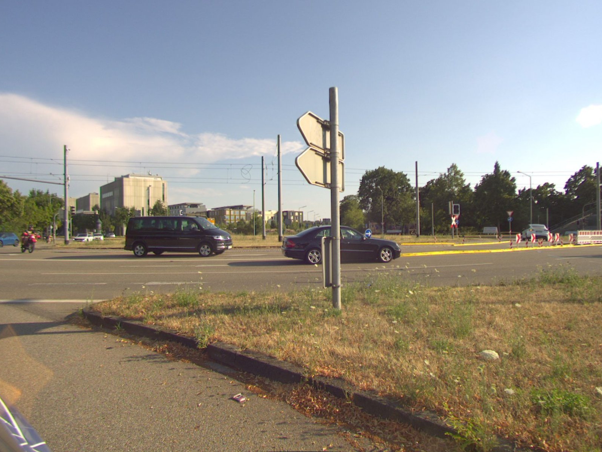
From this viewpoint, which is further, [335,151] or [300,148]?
[335,151]

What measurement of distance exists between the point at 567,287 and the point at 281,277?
21.7 feet

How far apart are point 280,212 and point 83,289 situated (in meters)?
22.3

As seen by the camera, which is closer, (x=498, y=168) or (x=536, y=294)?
(x=536, y=294)

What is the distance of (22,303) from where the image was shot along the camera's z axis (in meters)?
7.46

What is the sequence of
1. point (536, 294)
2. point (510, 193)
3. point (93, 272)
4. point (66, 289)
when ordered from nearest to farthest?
point (536, 294), point (66, 289), point (93, 272), point (510, 193)

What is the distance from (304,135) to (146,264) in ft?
37.2

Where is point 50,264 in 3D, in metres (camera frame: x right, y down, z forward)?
(-10.07, 1.52, 15.20)

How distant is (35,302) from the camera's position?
7.58 m

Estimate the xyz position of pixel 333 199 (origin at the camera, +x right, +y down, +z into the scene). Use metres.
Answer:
(0.50, -0.40, 5.75)

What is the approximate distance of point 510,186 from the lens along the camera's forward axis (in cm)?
6097

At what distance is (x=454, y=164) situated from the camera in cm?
7008

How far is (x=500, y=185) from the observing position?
62149 mm

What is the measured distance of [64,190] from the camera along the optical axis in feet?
110

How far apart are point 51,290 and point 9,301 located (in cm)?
120

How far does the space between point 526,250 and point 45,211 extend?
86.1 metres

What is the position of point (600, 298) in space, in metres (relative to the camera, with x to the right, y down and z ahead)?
(5.05, 1.18, 6.28)

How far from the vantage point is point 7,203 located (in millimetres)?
55075

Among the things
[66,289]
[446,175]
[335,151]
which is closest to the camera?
[335,151]

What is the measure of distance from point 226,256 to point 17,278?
314 inches

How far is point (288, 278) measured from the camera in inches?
418

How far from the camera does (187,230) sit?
1792 centimetres

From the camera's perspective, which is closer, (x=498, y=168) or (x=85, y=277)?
(x=85, y=277)
